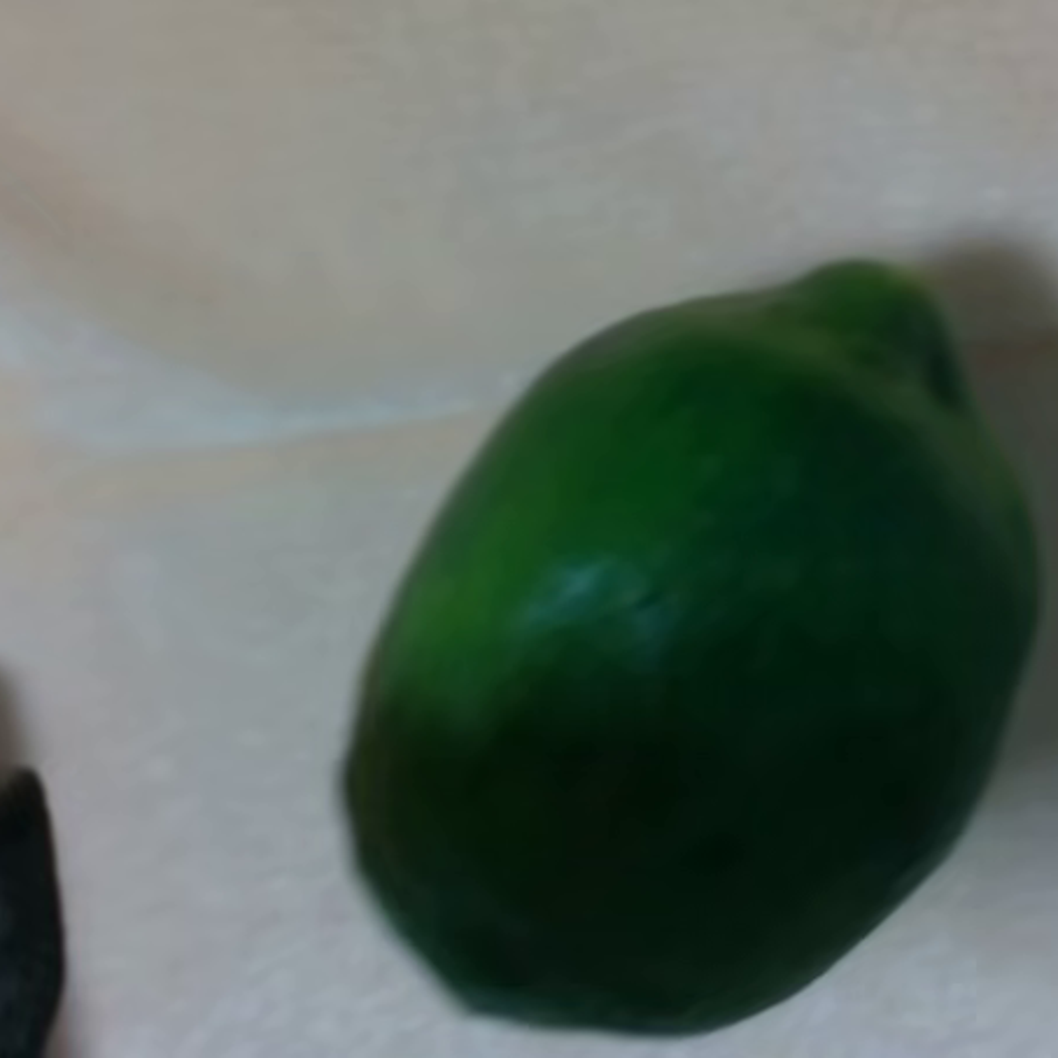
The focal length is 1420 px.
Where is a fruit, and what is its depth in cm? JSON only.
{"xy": [693, 674], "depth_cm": 11.9}
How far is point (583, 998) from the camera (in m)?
0.13
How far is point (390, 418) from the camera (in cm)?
19.1
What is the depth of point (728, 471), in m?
0.12
